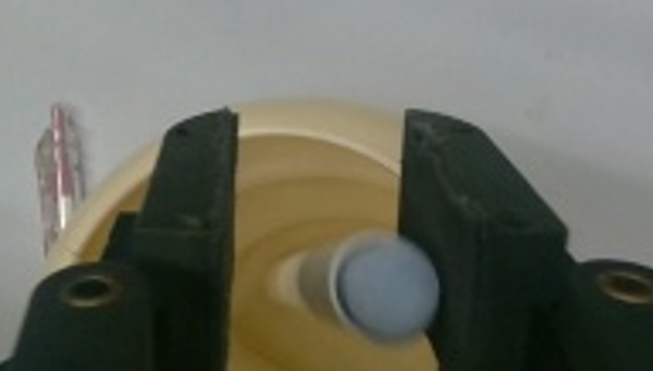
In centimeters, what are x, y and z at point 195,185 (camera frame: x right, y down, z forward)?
(-1.6, 0.0, 8.6)

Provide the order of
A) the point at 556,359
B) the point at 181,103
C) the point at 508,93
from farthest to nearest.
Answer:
1. the point at 181,103
2. the point at 508,93
3. the point at 556,359

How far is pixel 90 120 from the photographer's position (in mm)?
264

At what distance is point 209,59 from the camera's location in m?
0.26

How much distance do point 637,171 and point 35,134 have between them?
20.3 centimetres

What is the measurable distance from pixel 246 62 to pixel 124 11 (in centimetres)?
5.9

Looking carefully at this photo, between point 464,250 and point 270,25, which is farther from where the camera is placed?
point 270,25

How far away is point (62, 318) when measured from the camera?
67 mm

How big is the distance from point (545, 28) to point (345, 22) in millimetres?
65

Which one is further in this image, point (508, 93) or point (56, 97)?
point (56, 97)

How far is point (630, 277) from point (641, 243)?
0.14 metres

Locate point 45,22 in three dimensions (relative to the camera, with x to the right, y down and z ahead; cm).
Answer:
(-11.3, -6.6, 28.4)

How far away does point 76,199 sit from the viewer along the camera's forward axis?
252mm

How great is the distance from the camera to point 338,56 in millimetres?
251

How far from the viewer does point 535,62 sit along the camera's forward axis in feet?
0.77

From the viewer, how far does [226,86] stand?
25.6 cm

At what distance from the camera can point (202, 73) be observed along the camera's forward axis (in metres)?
0.26

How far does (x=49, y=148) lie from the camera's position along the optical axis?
259 mm

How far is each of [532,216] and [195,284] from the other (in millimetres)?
36

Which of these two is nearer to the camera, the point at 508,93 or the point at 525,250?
the point at 525,250

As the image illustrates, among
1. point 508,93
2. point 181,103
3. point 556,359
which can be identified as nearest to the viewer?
point 556,359

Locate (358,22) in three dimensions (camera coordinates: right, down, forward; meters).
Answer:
(0.011, -0.056, 0.253)

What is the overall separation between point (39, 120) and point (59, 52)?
29 millimetres
